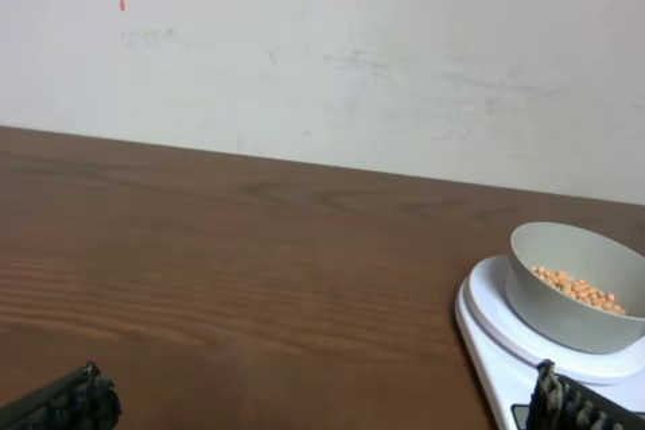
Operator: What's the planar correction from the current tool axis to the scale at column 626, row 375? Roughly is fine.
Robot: 21 cm to the right; 14 cm down.
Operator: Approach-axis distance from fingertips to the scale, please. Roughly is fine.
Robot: 16 cm.
